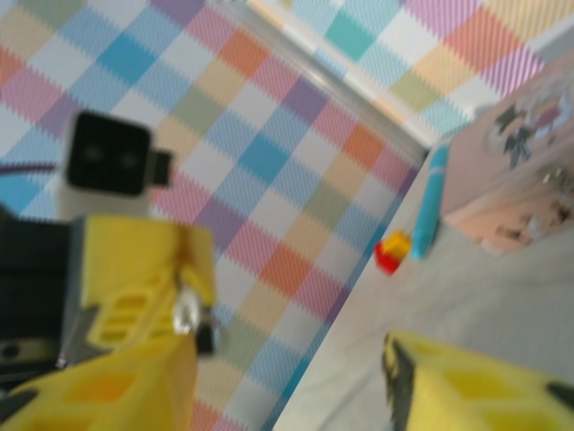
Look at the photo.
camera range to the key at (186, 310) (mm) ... 140
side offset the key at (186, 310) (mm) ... left: 40
